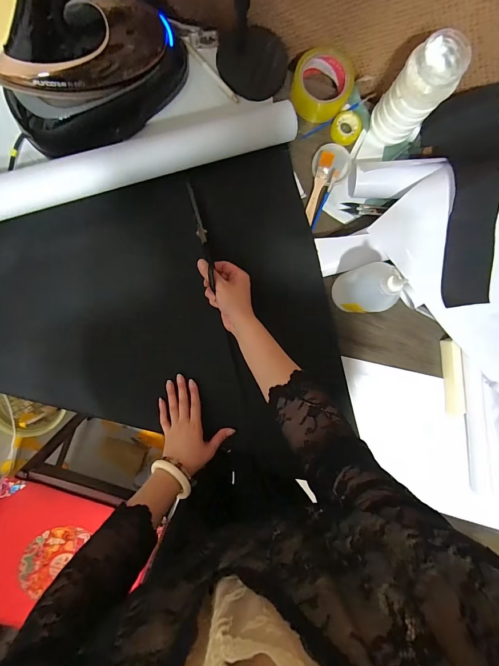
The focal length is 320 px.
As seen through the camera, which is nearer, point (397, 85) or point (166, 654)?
point (166, 654)

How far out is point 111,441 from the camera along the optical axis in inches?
54.36

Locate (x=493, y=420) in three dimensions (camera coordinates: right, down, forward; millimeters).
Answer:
(465, 167, 616)

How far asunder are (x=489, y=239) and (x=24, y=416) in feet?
4.638

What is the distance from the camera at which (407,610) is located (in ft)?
0.665

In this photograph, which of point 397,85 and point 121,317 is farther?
point 121,317

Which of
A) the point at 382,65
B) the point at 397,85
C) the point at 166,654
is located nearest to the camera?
the point at 166,654

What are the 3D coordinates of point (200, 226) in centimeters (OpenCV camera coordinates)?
(-8.6, -18.8, 56.9)

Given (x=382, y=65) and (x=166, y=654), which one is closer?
(x=166, y=654)

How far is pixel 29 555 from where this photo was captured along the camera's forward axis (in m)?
0.880

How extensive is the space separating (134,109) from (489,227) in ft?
2.040

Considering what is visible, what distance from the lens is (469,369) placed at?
2.021 feet

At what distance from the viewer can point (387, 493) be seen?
0.312 m

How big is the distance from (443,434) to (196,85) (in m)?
0.824

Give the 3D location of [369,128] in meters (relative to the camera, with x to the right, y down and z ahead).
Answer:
(0.222, -0.379, 0.600)

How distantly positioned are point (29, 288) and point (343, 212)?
589 millimetres

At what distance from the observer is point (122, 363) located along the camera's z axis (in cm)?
63.3

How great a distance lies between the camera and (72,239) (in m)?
0.581

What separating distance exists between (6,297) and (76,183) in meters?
0.235

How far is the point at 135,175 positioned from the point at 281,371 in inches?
17.35

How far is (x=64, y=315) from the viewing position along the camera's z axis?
1.972 ft

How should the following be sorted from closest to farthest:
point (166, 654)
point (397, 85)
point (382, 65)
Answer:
point (166, 654)
point (397, 85)
point (382, 65)

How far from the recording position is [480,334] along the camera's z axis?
59.1 cm
